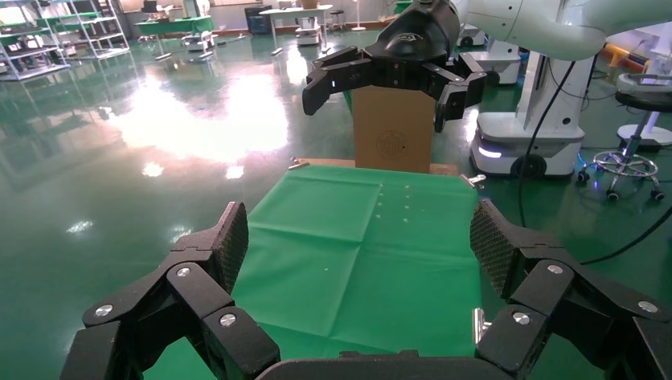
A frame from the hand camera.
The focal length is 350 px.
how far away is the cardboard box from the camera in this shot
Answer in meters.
About 1.65 meters.
